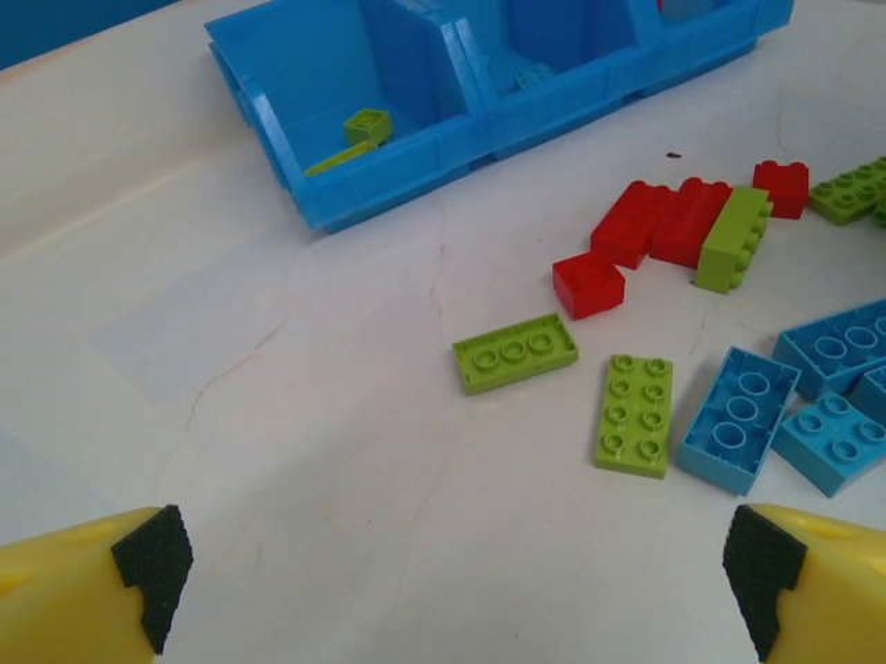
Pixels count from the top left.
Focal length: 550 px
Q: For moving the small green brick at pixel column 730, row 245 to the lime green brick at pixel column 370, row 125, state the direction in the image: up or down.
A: up
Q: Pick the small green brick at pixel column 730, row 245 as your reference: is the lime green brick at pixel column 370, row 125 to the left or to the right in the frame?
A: left
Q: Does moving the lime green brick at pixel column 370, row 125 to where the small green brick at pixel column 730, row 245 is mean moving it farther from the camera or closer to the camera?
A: closer
